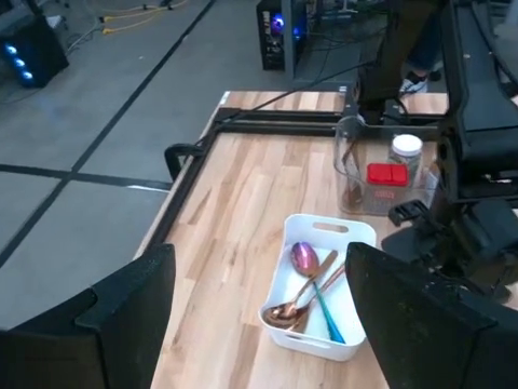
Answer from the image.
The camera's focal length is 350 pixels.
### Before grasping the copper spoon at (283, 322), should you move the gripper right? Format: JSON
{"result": true}

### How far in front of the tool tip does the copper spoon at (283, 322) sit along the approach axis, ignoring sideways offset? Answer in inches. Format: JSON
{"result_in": 11.6}

